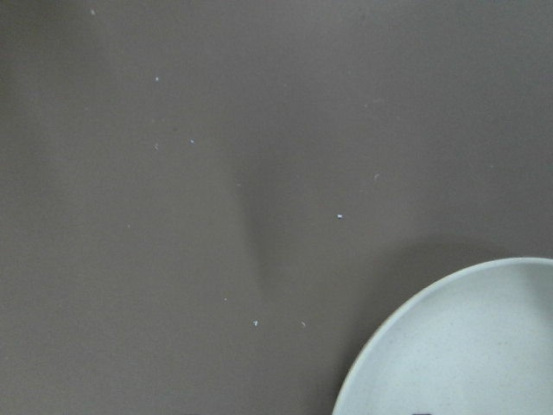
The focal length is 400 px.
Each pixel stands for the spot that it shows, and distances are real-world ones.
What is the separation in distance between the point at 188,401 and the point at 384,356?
10.1cm

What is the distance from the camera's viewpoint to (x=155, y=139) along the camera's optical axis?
0.657 feet

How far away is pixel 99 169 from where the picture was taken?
0.197 metres

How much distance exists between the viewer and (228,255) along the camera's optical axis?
204 millimetres

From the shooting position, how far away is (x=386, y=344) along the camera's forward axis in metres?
0.203

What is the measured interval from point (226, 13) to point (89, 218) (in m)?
0.124

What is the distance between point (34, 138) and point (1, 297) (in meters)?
0.078

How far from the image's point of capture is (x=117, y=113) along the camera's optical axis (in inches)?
7.80

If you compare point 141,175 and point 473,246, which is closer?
point 141,175

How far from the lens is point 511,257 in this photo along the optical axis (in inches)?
8.77

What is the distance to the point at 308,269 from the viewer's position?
0.686ft

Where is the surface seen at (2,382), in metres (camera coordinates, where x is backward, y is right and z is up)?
(-0.191, -0.131, -0.083)

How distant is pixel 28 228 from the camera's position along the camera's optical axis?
0.193m

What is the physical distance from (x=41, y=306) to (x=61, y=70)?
0.377ft

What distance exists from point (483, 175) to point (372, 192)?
64 millimetres

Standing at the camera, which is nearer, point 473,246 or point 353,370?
point 353,370

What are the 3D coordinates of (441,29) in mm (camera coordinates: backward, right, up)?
(-219, 90, 98)

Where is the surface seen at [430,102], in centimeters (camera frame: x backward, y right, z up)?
(-21.8, 8.3, 5.8)

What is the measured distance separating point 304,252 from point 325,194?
32mm

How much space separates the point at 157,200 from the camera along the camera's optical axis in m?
0.200
